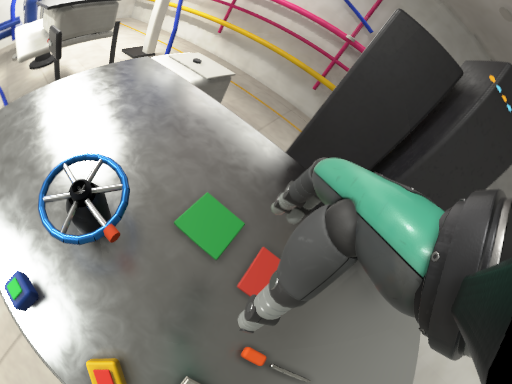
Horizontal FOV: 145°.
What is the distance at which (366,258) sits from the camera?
73 millimetres

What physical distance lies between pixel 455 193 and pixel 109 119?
6.645 ft

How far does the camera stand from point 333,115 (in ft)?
4.861

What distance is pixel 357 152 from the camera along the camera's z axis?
1547 mm

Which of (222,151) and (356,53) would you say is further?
(356,53)

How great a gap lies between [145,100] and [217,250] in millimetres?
601

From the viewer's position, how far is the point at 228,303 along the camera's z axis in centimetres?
38.1

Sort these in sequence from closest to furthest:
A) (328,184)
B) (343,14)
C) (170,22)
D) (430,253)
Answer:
(430,253)
(328,184)
(343,14)
(170,22)

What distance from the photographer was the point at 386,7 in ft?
5.663

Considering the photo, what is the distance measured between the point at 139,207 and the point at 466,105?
1818mm

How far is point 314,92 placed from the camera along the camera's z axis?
3.225 metres

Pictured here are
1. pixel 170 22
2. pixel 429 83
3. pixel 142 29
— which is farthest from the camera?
pixel 170 22

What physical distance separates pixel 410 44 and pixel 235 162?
1521mm

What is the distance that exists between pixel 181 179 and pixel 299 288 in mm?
471

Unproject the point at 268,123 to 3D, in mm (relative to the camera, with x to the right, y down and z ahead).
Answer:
(171, -939, 2658)

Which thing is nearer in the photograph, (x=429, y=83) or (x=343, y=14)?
(x=429, y=83)

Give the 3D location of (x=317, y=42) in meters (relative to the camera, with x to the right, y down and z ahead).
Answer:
(1.045, -2.539, 2.663)

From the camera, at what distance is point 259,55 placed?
325.1cm

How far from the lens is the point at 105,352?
8.16 inches

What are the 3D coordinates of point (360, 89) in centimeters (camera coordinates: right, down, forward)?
(79.5, -78.0, 125.7)

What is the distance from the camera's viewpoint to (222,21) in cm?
281.8

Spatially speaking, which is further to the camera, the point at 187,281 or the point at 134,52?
the point at 134,52

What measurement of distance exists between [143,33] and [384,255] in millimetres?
5381
